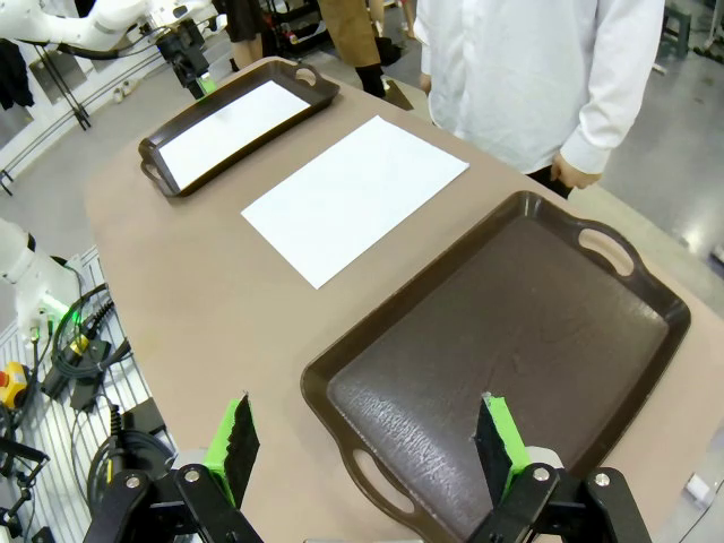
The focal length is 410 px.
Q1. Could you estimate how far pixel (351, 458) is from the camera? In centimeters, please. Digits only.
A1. 36.6

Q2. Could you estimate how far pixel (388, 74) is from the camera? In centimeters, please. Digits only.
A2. 240.8

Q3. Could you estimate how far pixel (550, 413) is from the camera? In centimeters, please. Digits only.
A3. 37.2

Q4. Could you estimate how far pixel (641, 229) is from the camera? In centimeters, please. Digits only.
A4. 144.5

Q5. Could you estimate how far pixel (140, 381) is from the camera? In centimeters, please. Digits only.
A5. 64.7

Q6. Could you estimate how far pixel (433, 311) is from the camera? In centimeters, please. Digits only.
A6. 46.1

